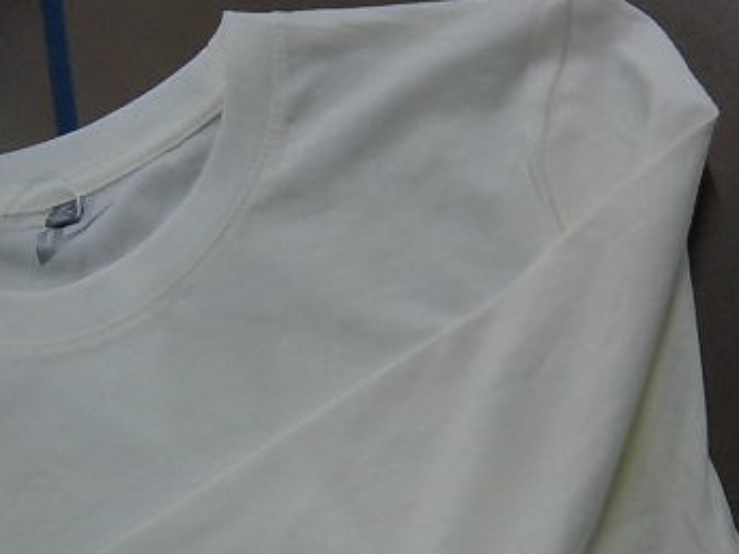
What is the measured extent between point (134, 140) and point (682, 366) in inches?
8.81

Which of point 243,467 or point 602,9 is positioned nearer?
point 602,9

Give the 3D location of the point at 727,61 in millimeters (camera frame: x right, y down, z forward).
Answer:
(112, -68, 309)

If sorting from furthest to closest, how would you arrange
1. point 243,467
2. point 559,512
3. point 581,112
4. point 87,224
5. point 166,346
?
point 87,224
point 166,346
point 243,467
point 581,112
point 559,512

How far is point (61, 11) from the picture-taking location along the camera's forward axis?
0.42 meters

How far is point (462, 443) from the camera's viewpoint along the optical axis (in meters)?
0.32

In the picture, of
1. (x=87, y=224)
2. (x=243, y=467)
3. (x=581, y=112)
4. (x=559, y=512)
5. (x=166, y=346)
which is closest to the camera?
(x=559, y=512)

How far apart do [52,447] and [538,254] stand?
0.20 meters

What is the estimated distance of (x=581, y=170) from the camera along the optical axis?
1.052ft

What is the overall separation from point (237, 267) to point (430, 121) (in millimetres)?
87

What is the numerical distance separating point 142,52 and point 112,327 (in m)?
0.11

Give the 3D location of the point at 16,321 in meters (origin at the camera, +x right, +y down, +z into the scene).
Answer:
(-0.137, 0.017, 0.397)

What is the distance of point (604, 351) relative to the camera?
0.30 meters

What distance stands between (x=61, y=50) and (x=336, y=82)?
0.13 metres

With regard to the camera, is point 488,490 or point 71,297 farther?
point 71,297

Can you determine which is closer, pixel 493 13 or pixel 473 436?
pixel 473 436

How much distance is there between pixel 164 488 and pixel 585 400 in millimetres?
154

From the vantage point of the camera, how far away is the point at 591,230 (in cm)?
30.6

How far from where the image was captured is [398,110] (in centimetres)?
35.1

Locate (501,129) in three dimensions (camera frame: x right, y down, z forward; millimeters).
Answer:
(44, -49, 334)

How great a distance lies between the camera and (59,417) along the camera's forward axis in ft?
1.25

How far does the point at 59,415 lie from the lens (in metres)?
0.38

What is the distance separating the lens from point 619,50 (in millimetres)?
314
